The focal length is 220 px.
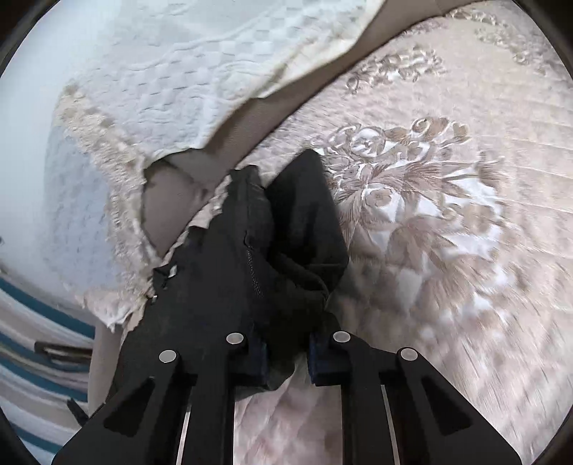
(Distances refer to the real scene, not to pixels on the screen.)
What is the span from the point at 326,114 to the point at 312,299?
23.6 cm

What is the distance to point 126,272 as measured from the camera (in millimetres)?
476

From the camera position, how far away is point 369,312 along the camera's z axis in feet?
0.37

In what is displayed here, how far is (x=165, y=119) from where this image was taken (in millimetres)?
305

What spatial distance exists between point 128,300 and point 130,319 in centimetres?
12.9

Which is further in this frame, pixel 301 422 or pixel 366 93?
pixel 366 93

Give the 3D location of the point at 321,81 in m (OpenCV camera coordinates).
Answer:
(0.057, -0.244, 0.272)

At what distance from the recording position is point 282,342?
89mm

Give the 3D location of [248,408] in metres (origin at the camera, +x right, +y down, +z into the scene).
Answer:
(-0.029, 0.138, 0.139)

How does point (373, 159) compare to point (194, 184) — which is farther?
point (194, 184)

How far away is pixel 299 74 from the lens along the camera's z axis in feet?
0.82

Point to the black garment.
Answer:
[251,258]

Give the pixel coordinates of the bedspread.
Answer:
[501, 125]

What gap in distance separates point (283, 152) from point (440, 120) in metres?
0.20

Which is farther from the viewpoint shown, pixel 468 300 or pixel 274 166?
pixel 274 166

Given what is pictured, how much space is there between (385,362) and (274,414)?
0.11m

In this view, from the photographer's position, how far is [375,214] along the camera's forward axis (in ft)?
0.45

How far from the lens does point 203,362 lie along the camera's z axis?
64 mm

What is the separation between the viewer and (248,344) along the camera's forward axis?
0.08 metres
